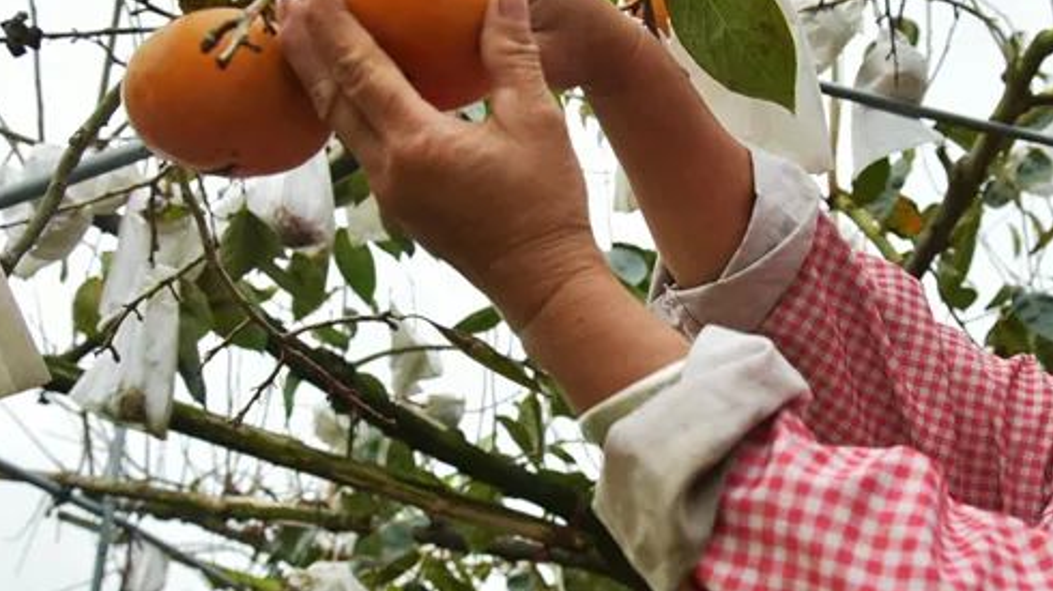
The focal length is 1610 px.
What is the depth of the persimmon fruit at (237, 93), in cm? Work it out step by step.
Edge pixels: (122, 102), (312, 102)
Real size ≈ 6.5 cm
Apparent size = 312 - 122 = 190 px
Distance = focal length · real size / apparent size = 1610 · 6.5 / 190 = 55.1 cm
